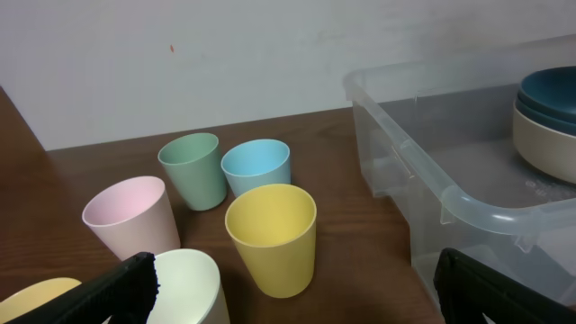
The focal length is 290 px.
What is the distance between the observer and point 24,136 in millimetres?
598

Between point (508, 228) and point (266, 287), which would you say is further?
point (266, 287)

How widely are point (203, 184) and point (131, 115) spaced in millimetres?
340

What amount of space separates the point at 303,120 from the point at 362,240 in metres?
0.32

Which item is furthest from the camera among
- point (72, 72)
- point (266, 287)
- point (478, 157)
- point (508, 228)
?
point (72, 72)

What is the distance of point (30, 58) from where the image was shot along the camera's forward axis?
534 millimetres

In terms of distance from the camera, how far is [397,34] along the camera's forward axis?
51.9 centimetres

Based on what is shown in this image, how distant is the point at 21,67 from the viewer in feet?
1.78

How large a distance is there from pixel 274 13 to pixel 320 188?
1.035 ft

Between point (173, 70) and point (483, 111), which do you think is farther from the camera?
point (173, 70)

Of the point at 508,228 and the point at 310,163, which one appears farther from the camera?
the point at 310,163

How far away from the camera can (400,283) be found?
10.31 inches

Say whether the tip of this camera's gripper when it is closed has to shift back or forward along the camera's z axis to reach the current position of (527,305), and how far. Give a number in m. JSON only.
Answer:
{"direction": "back", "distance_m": 0.038}

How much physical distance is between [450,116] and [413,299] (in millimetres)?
255

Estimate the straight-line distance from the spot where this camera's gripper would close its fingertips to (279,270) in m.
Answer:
0.15

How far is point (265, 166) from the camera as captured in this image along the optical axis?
0.35m

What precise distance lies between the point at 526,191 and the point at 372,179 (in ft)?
0.56

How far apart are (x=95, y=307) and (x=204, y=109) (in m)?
0.56

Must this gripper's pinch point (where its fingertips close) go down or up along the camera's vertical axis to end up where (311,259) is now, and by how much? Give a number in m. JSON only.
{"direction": "down", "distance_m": 0.052}

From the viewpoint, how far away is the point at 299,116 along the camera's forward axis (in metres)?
0.60

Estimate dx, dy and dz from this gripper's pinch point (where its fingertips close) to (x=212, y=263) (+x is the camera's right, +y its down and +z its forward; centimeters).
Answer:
(-5.3, 3.7, 11.0)

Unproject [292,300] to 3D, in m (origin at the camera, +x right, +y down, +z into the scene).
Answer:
(0.002, 0.124, 0.263)

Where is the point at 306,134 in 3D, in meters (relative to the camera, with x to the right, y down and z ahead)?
(0.029, -0.051, 0.531)

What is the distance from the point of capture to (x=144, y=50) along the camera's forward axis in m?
0.53

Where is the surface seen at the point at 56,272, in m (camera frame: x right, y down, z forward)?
(-0.267, 0.125, 0.330)

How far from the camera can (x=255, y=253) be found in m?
0.22

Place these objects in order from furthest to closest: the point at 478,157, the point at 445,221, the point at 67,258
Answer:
the point at 478,157, the point at 67,258, the point at 445,221
